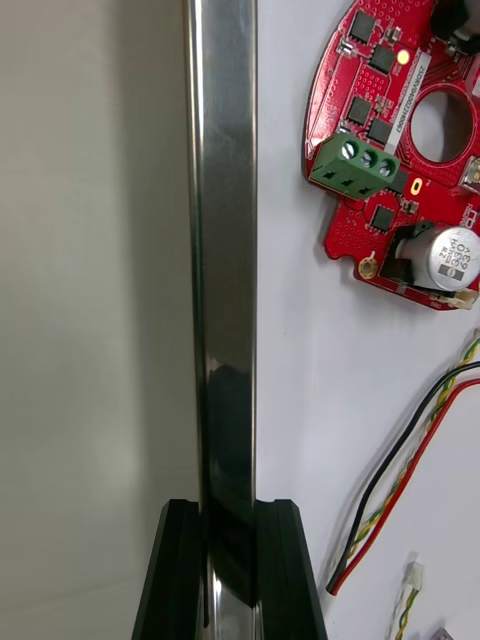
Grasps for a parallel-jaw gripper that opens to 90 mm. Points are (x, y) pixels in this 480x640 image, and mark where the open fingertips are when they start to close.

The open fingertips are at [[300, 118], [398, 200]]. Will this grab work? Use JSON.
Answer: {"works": true}

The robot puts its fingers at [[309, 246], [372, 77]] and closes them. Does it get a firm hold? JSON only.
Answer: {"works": true}

